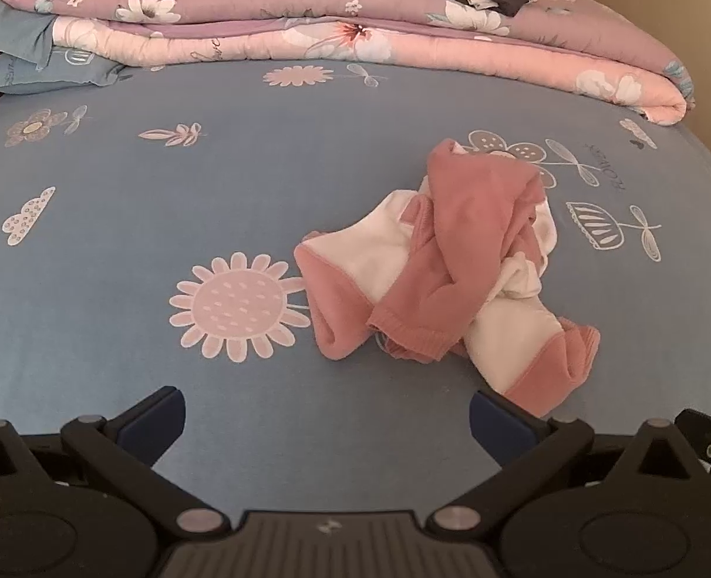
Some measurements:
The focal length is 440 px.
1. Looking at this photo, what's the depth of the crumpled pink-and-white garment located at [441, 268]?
I'd say 41.4 cm.
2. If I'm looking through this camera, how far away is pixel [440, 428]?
Pixel [440, 428] sits about 37.5 cm away.
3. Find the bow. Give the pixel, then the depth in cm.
I can't tell, because I don't see any bow.
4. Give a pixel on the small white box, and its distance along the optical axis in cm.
I don't see a small white box.
